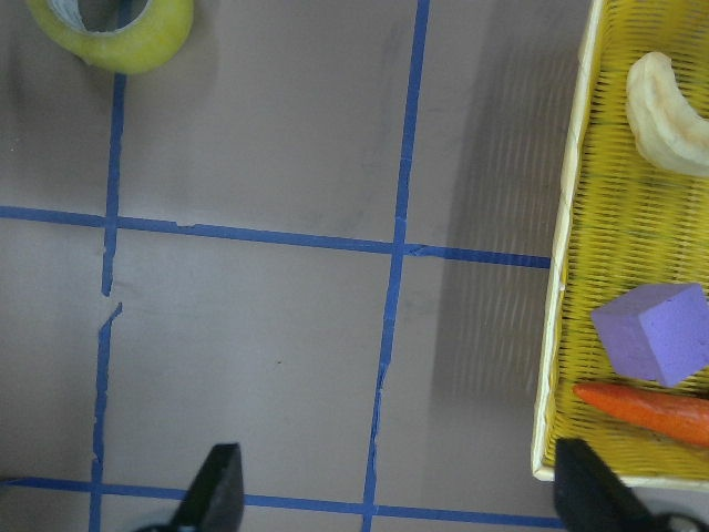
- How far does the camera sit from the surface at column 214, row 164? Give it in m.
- The camera is 0.433 m from the surface at column 214, row 164.
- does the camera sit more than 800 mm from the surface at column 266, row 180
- No.
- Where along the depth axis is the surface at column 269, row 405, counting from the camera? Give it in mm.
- The camera is 456 mm from the surface at column 269, row 405.
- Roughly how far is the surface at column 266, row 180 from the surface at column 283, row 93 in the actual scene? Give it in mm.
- Around 73 mm, point to point.
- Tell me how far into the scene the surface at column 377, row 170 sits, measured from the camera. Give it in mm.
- Its depth is about 437 mm.
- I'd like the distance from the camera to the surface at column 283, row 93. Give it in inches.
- Depth: 16.9 in.
